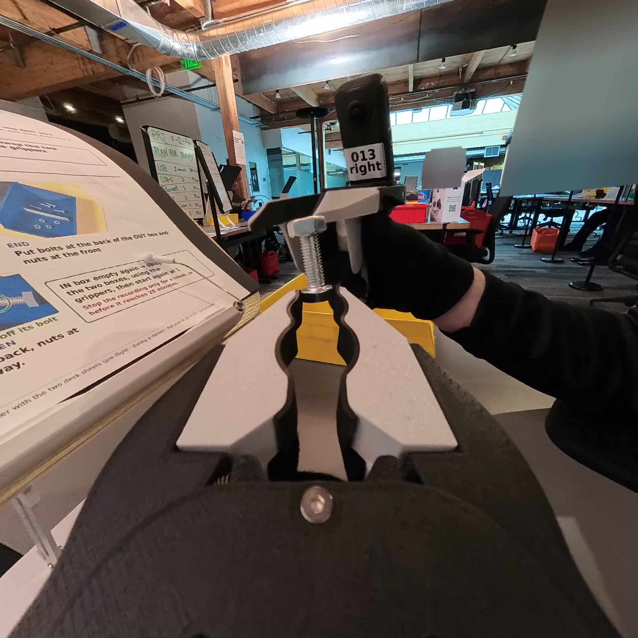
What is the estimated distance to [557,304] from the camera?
0.30 metres

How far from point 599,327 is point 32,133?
0.60 metres

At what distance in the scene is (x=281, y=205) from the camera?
18.5cm

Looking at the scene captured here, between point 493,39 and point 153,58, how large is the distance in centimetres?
448.6

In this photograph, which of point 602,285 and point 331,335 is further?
point 602,285

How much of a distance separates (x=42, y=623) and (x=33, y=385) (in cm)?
15.4

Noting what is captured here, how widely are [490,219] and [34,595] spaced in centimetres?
263.0

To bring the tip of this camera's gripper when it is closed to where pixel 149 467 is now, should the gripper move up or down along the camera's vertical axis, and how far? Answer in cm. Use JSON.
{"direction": "down", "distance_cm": 4.8}

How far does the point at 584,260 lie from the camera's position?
3.42 metres

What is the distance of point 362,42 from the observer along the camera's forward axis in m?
3.31

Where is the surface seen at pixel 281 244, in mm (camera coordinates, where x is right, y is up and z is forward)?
(-600, 1204, 4338)

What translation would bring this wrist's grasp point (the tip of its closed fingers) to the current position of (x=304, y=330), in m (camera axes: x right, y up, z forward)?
(-0.024, -0.034, 0.295)

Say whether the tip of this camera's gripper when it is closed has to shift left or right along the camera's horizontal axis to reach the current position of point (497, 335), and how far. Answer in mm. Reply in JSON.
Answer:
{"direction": "right", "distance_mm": 195}

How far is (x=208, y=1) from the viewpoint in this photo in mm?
3266

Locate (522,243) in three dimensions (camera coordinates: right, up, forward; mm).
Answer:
(3548, 1321, 4659)

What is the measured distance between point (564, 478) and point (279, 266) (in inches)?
158.24

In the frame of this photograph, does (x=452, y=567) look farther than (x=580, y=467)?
No

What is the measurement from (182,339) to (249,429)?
0.16 meters

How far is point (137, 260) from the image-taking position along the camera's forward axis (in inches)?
9.40

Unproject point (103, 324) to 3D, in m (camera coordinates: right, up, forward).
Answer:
(-0.150, -0.004, 0.186)

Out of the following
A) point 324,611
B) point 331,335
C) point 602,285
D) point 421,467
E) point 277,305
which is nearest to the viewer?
point 324,611

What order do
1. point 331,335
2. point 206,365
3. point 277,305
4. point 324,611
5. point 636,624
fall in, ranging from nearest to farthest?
point 324,611
point 206,365
point 277,305
point 636,624
point 331,335

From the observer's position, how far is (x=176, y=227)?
0.973ft

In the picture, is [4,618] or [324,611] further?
[4,618]

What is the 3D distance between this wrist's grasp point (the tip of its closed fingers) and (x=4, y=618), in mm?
330

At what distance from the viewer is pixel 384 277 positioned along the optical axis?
0.26 metres

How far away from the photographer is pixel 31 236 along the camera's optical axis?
0.19 m
